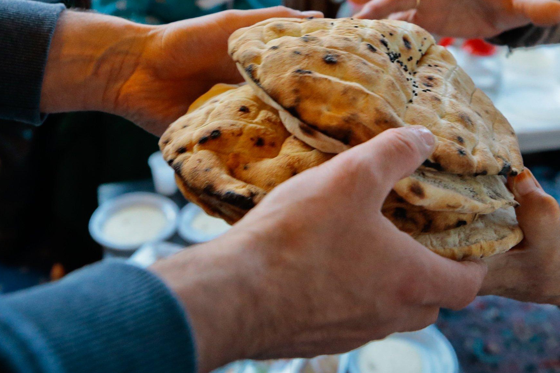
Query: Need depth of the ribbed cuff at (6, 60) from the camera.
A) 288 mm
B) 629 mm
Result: B
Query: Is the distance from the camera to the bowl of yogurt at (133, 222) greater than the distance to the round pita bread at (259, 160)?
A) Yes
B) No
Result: A
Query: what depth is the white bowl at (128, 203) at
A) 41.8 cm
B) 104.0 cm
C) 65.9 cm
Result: B
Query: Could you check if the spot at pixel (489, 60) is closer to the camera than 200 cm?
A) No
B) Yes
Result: B
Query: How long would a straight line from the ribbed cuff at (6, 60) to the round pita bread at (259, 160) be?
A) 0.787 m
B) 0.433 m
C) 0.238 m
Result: C
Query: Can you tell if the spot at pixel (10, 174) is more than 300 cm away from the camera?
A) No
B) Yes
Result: A
